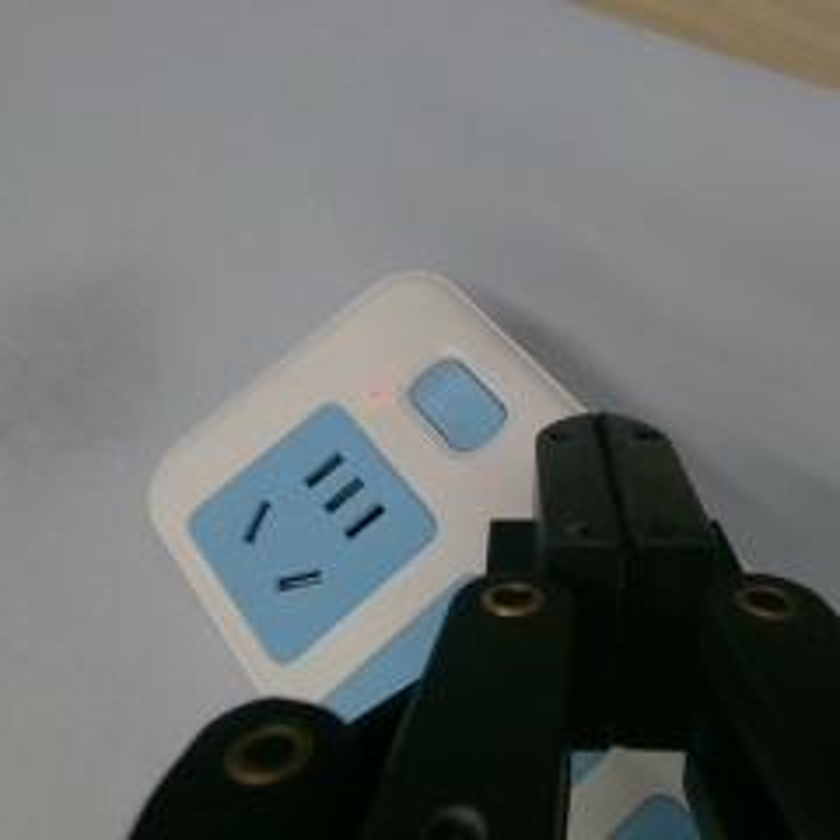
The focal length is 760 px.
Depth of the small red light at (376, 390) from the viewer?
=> It's roughly 13.7 cm from the lens.
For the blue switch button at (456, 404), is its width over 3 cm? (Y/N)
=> N
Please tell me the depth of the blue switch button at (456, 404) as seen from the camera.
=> The blue switch button at (456, 404) sits about 13.4 cm away.
